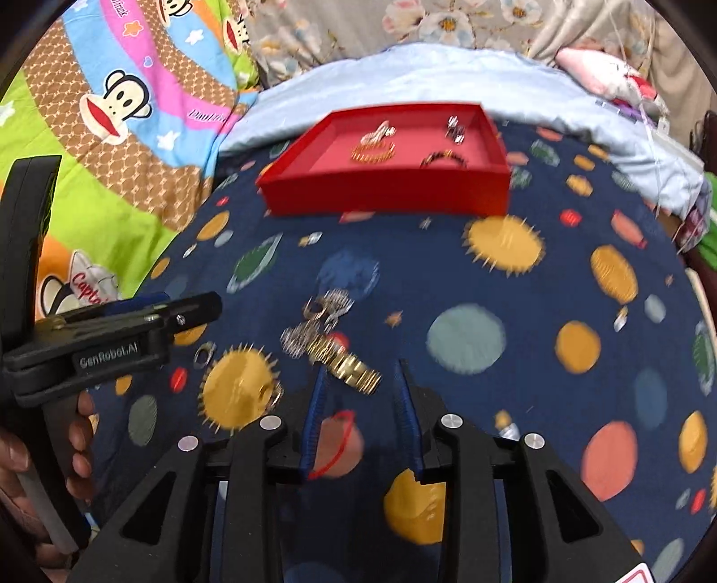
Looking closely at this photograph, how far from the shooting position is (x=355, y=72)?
0.719m

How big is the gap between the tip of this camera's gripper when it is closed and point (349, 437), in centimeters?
4.4

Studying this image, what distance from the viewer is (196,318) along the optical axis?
13.5 centimetres

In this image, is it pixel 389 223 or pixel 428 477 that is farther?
pixel 389 223

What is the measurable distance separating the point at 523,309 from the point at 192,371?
0.838 ft

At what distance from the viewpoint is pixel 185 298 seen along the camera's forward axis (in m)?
0.133

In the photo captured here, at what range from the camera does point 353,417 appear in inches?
5.98

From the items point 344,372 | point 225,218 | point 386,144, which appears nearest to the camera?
point 344,372

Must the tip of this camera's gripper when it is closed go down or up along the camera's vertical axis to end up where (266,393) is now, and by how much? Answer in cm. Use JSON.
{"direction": "down", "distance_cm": 2.4}

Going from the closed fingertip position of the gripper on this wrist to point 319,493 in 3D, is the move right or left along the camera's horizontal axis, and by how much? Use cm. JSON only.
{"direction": "left", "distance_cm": 2.4}

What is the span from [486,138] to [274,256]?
0.290 metres

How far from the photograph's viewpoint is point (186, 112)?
1.544 ft

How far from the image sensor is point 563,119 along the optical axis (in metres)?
0.295

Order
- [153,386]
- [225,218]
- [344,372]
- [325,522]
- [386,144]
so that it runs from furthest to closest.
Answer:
[386,144] > [225,218] > [153,386] > [344,372] > [325,522]

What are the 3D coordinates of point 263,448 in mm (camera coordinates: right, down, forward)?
(-25, 38, 63)

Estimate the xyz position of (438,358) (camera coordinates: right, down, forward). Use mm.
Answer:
(47, 34, 162)

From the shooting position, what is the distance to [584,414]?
11.5 cm

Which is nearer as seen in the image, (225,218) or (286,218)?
(286,218)

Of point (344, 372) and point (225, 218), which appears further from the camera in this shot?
point (225, 218)

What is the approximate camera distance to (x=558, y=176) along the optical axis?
245 millimetres

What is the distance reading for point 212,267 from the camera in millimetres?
266

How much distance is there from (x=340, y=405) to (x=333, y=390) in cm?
1.1

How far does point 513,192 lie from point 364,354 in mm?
220

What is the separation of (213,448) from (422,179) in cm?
22.4

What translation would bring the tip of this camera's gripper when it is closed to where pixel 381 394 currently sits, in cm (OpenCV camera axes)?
(1.2, 1.8, 2.8)

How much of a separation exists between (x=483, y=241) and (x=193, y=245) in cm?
32.9

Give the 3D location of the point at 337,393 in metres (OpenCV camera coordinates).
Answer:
(-0.014, 0.055, 0.163)
